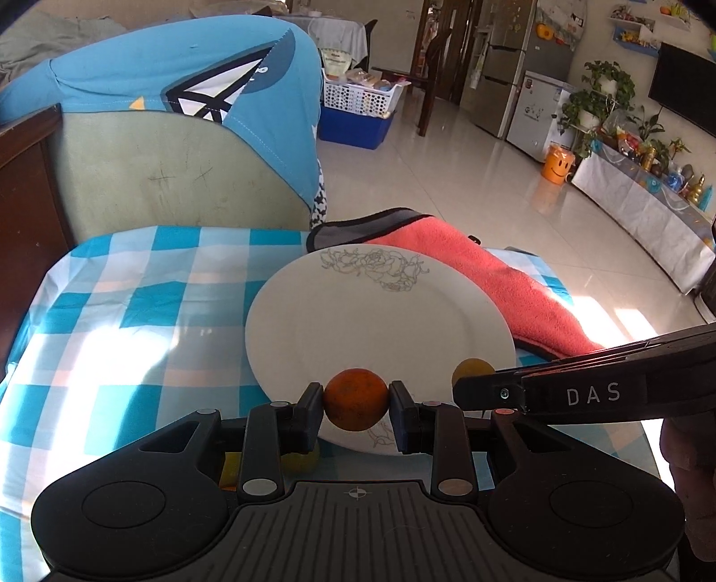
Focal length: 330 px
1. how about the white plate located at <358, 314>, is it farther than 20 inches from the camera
No
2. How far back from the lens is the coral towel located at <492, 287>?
11.4 inches
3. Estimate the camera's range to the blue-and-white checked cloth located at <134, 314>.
9.5 inches
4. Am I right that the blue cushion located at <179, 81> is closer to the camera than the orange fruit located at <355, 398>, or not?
No
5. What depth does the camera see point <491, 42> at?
91.4 inches
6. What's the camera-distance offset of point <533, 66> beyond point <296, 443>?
75.2 inches
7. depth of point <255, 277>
11.7 inches
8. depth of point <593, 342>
10.1 inches
